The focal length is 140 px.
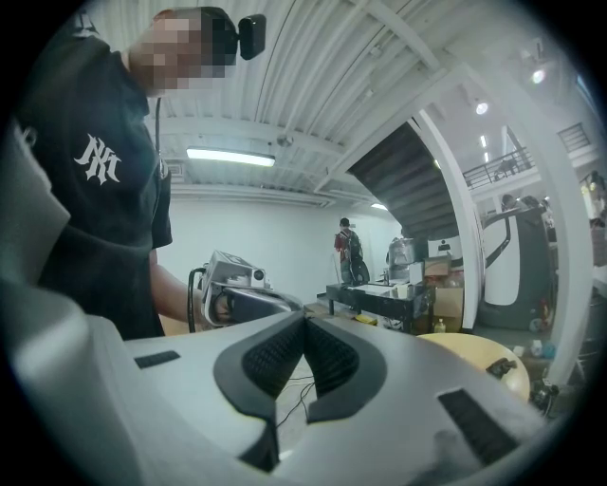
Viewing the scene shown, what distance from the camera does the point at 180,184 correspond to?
2.031 metres

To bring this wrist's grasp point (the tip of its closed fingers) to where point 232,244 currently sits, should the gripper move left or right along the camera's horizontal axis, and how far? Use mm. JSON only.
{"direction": "left", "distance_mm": 1379}

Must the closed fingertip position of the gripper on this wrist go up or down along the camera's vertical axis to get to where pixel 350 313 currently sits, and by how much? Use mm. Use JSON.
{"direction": "down", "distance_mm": 1015}

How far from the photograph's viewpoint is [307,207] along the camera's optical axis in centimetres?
349.5

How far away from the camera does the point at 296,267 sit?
3.106 metres

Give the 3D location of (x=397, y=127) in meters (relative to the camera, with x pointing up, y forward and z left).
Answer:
(1.385, 1.280, -1.143)

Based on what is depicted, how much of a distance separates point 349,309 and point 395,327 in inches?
40.01

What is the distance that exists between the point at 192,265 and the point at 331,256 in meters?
3.034

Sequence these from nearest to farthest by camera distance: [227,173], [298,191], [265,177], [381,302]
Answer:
1. [381,302]
2. [227,173]
3. [265,177]
4. [298,191]

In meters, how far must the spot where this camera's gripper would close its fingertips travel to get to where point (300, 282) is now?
3.085

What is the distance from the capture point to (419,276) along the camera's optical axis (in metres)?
1.509

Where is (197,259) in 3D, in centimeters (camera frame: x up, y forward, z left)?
(-32.7, 235.3, 198.4)

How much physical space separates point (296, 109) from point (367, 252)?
3.876 meters

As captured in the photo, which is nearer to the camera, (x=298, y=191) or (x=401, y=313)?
(x=401, y=313)

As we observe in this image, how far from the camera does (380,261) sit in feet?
13.934

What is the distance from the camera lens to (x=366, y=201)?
11.693 feet

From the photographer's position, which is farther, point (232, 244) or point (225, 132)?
point (232, 244)

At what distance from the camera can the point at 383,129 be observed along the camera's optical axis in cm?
134.7

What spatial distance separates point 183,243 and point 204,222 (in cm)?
57.3

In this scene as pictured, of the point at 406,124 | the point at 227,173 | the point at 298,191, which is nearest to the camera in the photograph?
the point at 406,124

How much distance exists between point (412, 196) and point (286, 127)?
2340 mm

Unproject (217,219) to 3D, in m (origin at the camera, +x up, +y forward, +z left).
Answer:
(0.451, 2.627, 1.714)

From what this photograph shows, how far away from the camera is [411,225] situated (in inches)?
106.62

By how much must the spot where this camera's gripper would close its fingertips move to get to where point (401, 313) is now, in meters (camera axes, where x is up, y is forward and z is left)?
(-0.399, 0.647, -0.628)

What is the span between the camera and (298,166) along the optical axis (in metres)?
2.438

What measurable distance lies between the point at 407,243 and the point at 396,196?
0.918 meters
